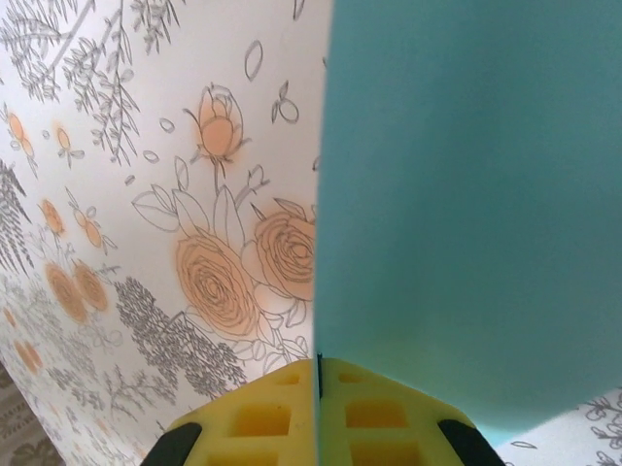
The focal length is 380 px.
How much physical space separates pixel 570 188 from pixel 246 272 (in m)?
0.086

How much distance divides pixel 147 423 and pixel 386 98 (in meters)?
0.244

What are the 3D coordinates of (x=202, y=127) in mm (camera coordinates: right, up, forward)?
(-30, 29, 103)

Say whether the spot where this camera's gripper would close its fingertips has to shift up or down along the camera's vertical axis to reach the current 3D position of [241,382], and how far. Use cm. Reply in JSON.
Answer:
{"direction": "down", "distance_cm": 2.2}

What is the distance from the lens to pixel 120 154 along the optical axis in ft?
0.431

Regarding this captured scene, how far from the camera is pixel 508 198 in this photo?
0.067 metres

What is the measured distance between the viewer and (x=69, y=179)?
6.34 inches

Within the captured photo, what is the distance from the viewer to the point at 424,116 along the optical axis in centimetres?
7.0

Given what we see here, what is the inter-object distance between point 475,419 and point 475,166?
0.061m

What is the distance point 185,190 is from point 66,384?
294 millimetres

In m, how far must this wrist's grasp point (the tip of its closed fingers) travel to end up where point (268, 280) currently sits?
0.032

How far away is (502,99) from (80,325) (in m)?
0.256

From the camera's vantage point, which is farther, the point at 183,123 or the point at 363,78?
the point at 183,123

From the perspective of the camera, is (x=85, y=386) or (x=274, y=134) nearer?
(x=274, y=134)

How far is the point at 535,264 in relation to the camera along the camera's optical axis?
0.068m

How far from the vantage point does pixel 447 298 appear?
0.081 metres

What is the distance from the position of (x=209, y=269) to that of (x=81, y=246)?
9.5 centimetres

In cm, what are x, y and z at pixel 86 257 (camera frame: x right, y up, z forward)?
(-11.1, -1.2, 18.3)

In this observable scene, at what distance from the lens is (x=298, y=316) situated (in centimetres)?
11.1

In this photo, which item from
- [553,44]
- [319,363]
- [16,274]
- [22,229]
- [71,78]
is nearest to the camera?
[553,44]

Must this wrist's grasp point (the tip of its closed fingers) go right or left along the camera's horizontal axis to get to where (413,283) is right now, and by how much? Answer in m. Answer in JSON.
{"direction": "right", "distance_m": 0.021}

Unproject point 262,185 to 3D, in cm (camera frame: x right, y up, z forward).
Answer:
(-1.3, 1.2, 9.8)

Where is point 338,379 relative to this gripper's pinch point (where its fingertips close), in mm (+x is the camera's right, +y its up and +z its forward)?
(4, 5, -14)

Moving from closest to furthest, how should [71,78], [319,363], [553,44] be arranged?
1. [553,44]
2. [319,363]
3. [71,78]

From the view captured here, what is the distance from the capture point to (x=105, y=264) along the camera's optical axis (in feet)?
0.572

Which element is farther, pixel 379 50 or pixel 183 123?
pixel 183 123

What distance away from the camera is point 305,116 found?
8.3 cm
